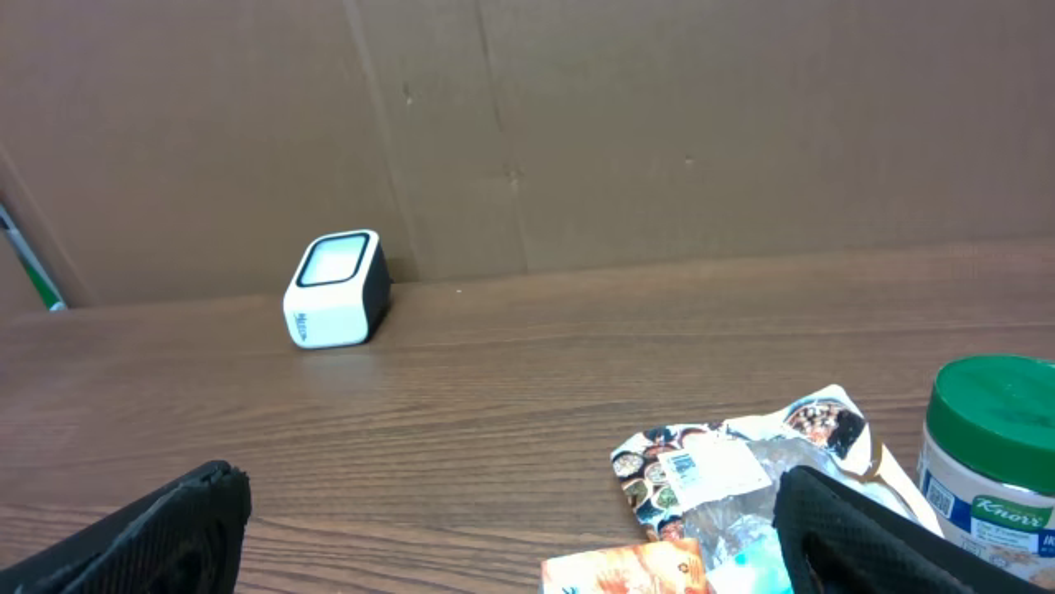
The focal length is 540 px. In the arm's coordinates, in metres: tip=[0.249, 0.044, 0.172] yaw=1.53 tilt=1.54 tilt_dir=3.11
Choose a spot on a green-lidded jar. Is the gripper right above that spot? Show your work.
Green-lidded jar: at (986, 456)
Going straight down, the gripper lands: below the picture
Offset right in the picture ≈ 0.174 m
Offset up in the picture ≈ 0.100 m
Picture right, in the arm's axes = (cos(yaw), sin(yaw)) = (cos(1.53), sin(1.53)) = (0.041, 0.999)
Picture up, in the arm's axes = (-sin(yaw), cos(yaw)) = (-0.999, 0.041)
Move = offset right · picture right + offset up · picture up = 0.174 · (0.041, 0.999) + 0.100 · (-0.999, 0.041) = (-0.093, 0.178) m
New position = tip + move = (0.249, 0.044) + (-0.093, 0.178) = (0.156, 0.222) m
Distance to move = √((-0.093)² + 0.178²) = 0.201 m
Lined up (within 0.02 m)? 0.201 ≥ 0.02, so no
